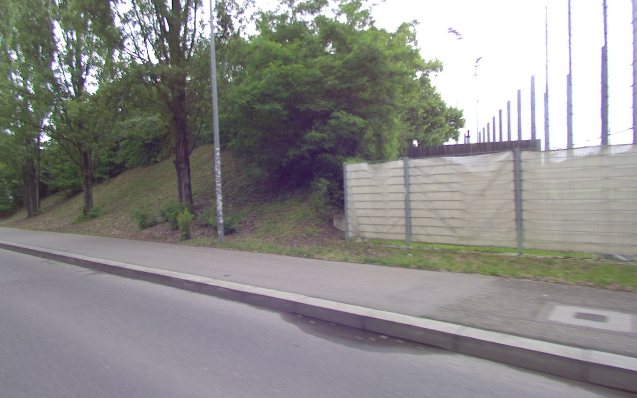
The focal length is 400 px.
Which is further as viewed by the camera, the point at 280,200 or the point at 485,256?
the point at 280,200

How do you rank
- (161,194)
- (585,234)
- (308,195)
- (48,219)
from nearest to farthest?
(585,234) → (308,195) → (161,194) → (48,219)

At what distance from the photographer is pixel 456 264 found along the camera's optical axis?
729 cm

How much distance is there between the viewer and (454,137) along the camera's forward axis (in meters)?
31.3

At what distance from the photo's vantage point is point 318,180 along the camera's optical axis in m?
14.4

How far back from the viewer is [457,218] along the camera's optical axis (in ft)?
30.4

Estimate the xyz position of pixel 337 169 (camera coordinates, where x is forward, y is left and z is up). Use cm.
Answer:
(1538, -72, 110)

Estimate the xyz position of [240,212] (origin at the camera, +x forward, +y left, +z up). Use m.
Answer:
(13.92, 2.73, -0.46)

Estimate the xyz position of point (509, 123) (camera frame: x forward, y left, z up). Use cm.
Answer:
(2114, -984, 378)

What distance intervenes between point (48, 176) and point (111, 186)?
11.2 metres

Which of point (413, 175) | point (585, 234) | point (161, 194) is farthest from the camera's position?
point (161, 194)

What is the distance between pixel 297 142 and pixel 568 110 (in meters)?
8.57

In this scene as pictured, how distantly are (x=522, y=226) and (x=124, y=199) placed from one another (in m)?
21.8

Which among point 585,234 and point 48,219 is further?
point 48,219

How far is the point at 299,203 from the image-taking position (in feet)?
47.7

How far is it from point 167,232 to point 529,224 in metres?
12.1

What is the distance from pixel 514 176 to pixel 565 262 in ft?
6.22

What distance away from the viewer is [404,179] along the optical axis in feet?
32.9

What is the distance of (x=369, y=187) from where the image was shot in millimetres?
10673

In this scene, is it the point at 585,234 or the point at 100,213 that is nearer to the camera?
the point at 585,234

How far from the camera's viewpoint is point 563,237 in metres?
8.02

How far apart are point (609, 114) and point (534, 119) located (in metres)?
6.80

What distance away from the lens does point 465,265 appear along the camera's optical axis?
7283 mm
